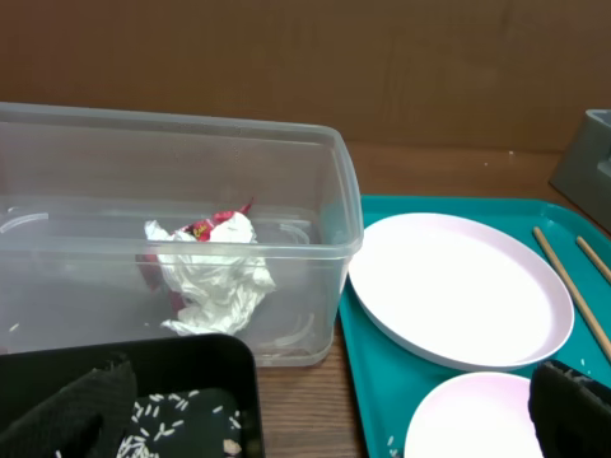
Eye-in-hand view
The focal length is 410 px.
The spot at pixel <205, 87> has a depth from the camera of 0.573 metres.
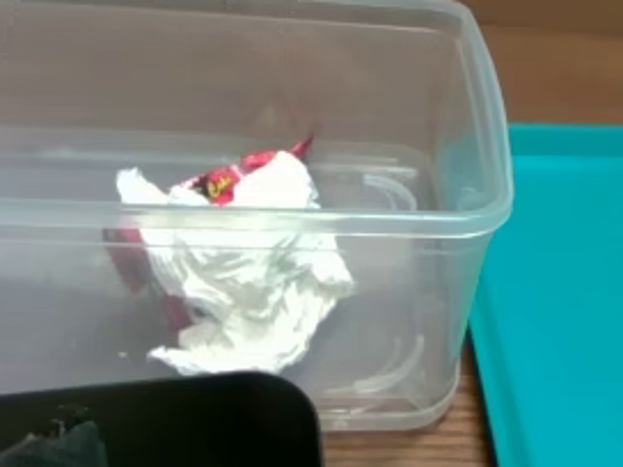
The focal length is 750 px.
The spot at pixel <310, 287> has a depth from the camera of 0.247 metres.
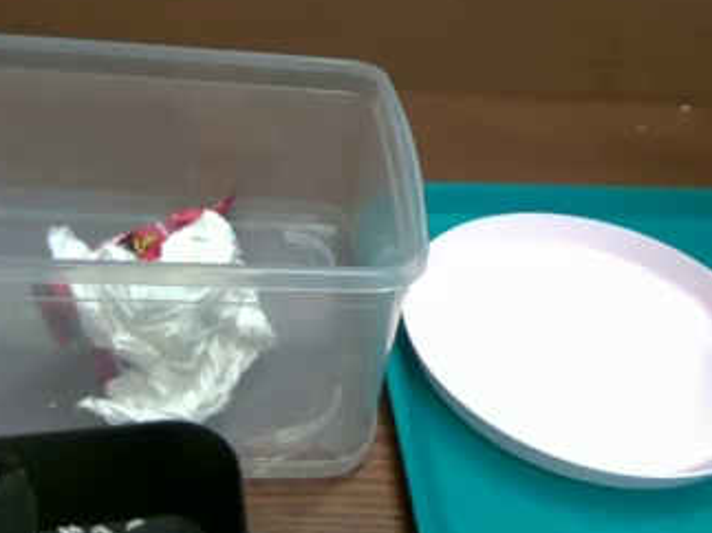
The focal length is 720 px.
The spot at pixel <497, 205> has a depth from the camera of 0.453 metres.
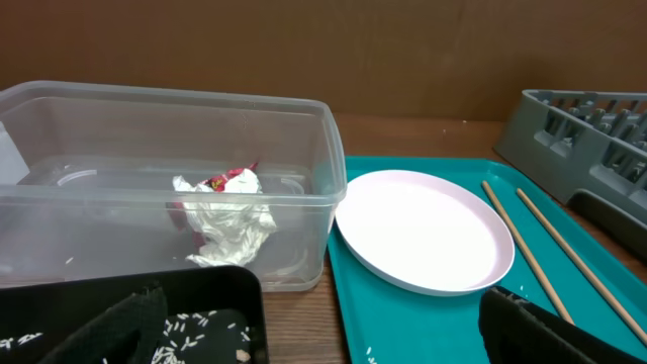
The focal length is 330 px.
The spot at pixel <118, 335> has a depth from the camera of 0.074 metres.
